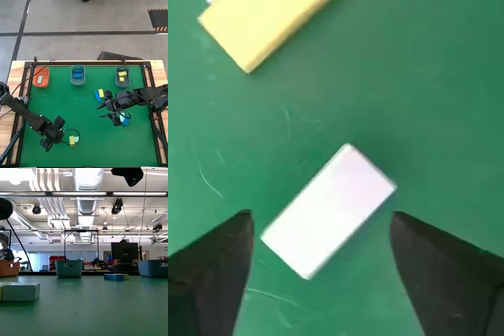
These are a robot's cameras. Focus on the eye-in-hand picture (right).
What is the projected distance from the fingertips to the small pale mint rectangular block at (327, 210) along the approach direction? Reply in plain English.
Along the tool axis, the small pale mint rectangular block at (327, 210) sits beyond the tool tip by 25 millimeters.
